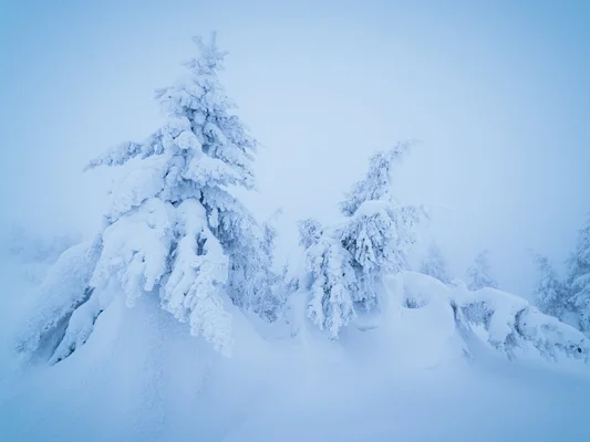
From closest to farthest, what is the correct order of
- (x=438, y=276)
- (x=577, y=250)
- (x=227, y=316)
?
(x=227, y=316) < (x=577, y=250) < (x=438, y=276)

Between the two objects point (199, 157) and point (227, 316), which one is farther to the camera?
point (199, 157)

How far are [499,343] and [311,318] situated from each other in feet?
18.7

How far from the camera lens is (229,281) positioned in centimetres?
929

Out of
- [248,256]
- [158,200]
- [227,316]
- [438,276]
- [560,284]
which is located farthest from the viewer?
[438,276]

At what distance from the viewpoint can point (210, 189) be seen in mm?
8162

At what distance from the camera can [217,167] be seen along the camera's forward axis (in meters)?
7.25

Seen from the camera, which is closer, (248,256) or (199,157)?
(199,157)

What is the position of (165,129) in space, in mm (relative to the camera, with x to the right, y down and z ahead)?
(-3273, -2311, 7302)

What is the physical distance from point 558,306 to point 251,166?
24.9 metres

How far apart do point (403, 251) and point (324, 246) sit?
258 cm

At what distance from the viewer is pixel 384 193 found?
9.75m

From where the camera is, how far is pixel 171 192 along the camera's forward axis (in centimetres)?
805

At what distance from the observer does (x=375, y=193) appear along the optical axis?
33.5ft

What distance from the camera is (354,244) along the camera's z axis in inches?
384

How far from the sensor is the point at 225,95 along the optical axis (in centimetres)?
782

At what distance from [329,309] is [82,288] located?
6.85 meters

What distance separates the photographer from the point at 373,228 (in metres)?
8.82

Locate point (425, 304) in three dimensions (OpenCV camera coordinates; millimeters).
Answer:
(5578, 3571, 11829)

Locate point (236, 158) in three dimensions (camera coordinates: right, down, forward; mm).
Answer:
(-1668, -1785, 8166)

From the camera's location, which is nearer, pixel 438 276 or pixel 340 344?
pixel 340 344

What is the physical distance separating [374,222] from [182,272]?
5.69 m

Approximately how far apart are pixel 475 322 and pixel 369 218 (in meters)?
5.33
